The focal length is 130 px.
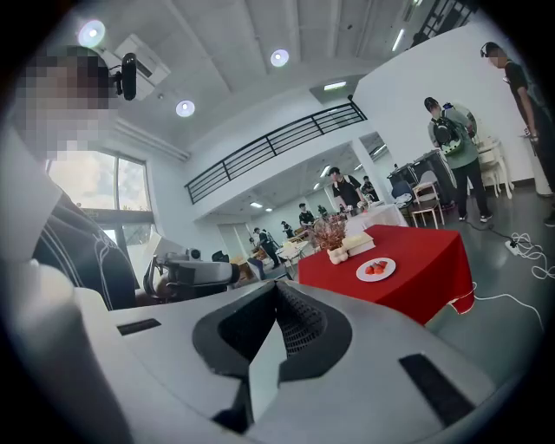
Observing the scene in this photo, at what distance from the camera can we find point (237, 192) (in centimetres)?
344.4

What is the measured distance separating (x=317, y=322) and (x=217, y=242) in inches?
190.34

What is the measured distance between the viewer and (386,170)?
11.120ft

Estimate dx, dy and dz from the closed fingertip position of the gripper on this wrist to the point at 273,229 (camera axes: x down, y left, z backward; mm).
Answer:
(353, 188, -5493)

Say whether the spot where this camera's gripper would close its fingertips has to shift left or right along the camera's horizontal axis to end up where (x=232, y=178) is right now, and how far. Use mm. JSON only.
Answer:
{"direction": "left", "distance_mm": 1293}

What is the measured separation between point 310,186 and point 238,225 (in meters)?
3.491

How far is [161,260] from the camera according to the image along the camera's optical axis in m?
0.146

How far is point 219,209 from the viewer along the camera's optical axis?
430.4 centimetres

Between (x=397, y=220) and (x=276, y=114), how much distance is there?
13.374 ft

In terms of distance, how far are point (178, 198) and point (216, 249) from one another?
6.704ft

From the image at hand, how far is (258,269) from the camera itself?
1744mm

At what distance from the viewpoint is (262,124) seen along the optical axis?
3.389 meters

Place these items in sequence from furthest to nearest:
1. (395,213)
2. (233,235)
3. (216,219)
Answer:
(233,235)
(216,219)
(395,213)

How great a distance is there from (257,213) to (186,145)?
3.877 meters

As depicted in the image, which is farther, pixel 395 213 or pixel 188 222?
pixel 188 222

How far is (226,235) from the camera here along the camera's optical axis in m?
4.995

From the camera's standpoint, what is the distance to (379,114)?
2374mm

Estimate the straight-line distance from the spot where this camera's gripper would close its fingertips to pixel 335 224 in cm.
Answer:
61.0

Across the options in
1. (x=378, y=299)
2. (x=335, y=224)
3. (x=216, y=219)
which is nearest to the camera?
(x=378, y=299)

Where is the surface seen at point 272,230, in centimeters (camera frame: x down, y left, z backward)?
(44.4, 23.2, -560.6)

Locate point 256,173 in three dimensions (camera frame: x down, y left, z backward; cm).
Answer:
(-123.4, 58.5, -337.2)

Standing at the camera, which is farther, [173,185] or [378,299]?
[173,185]

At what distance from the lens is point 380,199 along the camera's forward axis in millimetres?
2979

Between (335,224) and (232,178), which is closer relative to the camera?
(335,224)

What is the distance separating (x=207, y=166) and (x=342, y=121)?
4359 mm

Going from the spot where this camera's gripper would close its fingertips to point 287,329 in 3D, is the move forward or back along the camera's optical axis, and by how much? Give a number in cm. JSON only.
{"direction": "back", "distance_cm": 2.4}

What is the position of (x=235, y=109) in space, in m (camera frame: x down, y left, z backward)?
(-3.496, 1.352, -3.322)
